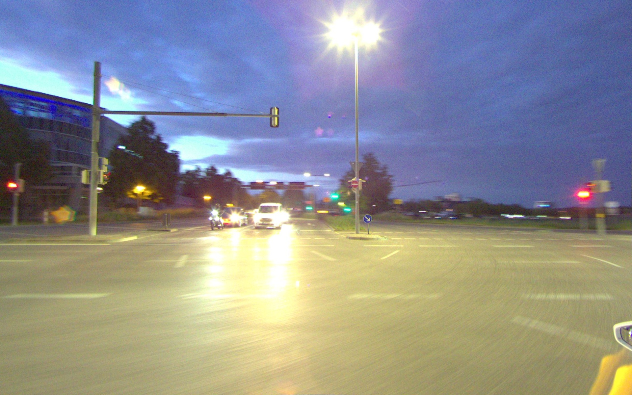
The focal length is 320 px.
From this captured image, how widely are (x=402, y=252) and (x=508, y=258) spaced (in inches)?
122

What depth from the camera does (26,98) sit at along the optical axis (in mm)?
40968

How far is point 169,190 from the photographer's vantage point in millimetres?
43688

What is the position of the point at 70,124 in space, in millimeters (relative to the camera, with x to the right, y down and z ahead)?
(-33899, -9922, 44281)

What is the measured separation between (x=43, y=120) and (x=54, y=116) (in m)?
1.77

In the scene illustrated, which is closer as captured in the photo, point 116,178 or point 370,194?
point 116,178

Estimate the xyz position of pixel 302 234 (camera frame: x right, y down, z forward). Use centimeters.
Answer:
(-91, 183, 1801)

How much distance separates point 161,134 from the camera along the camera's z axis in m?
45.2

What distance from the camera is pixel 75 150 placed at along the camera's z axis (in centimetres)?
4537

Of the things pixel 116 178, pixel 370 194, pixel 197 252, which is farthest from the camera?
pixel 370 194

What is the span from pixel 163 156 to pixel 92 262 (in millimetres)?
36981

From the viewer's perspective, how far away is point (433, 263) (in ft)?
29.0

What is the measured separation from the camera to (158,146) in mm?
42443

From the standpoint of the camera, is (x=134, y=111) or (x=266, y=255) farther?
(x=134, y=111)

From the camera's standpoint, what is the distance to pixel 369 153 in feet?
194

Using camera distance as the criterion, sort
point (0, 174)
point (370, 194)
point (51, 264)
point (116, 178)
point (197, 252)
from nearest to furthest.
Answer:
point (51, 264) < point (197, 252) < point (0, 174) < point (116, 178) < point (370, 194)

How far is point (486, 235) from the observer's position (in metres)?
17.3

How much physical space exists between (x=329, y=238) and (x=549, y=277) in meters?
9.53

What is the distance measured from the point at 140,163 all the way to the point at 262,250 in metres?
40.6

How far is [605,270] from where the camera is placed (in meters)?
7.85

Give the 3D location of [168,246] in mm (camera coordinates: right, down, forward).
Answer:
(-5697, 1692, 12277)

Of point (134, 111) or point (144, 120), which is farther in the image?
point (144, 120)

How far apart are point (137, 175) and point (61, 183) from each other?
34.0ft
